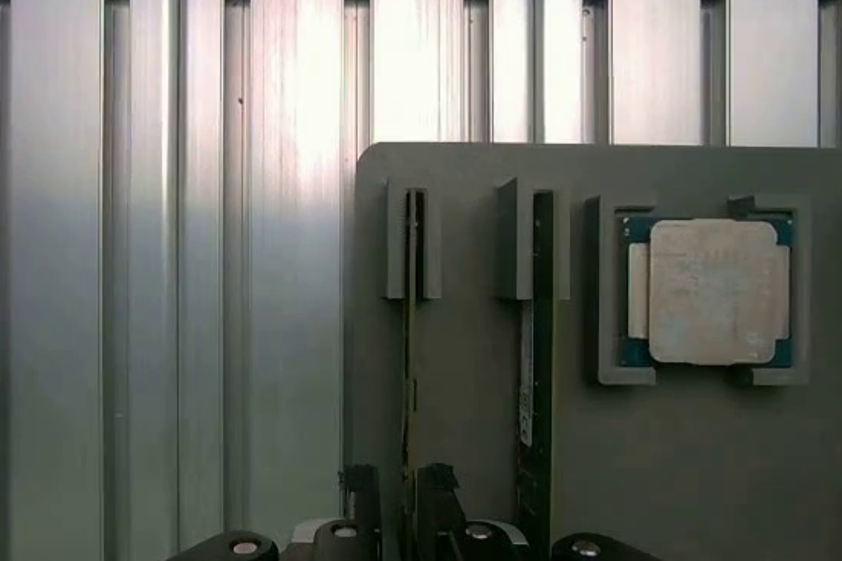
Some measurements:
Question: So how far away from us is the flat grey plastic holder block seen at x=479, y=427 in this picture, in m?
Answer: I'd say 0.191 metres.

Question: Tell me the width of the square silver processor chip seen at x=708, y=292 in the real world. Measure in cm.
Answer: I'd say 4.3 centimetres.

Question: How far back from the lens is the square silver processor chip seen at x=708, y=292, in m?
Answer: 0.178 metres.

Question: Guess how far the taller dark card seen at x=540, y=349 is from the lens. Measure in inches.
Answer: The camera is 6.7 inches from the taller dark card seen at x=540, y=349.

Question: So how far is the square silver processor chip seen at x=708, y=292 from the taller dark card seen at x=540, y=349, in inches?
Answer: 2.2 inches or so.

